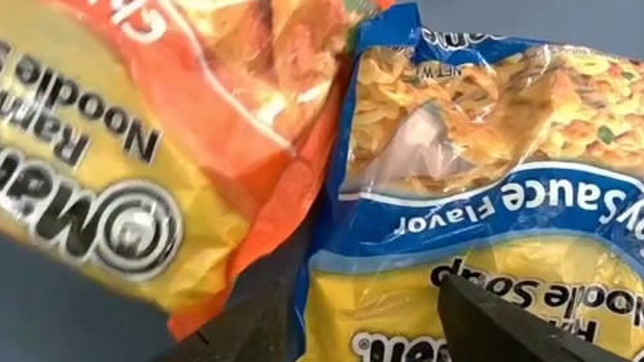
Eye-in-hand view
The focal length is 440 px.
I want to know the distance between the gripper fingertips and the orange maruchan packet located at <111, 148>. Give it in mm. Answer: approximately 73 mm
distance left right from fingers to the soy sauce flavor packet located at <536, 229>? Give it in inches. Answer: 1.5 in to the right
